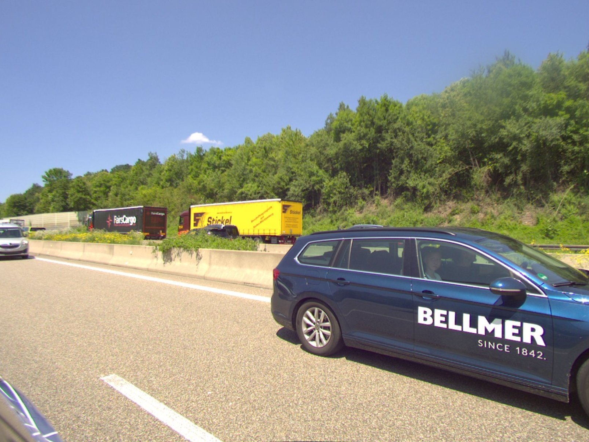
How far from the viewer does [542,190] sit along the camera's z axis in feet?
101

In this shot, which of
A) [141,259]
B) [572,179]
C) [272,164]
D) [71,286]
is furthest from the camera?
[272,164]

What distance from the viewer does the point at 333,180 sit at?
4361 centimetres

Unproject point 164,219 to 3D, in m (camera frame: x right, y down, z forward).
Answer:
(-13.31, -0.15, 38.33)

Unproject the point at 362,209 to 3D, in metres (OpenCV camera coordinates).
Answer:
(7.81, -1.24, 41.76)

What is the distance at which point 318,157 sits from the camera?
4596 cm

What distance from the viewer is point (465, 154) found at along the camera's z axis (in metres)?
35.4

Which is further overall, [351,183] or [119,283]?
[351,183]

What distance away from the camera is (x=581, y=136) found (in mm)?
27108

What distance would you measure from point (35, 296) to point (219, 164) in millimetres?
64865

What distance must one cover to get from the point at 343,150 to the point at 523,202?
61.6ft

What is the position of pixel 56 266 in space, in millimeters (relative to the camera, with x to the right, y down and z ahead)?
(-9797, 1835, 15618)

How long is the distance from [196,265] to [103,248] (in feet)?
24.4

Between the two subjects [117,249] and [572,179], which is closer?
[117,249]

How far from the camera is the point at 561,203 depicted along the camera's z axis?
2802 centimetres

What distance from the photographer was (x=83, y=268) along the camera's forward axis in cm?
1470

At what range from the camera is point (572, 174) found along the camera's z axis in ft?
101

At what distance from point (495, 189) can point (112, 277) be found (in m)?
33.3

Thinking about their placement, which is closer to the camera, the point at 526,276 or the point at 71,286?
the point at 526,276

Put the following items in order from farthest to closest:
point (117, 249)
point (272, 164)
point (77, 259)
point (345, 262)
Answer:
point (272, 164)
point (77, 259)
point (117, 249)
point (345, 262)

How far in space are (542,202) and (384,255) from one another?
105 ft

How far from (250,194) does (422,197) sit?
949 inches

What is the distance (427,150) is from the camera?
119 feet
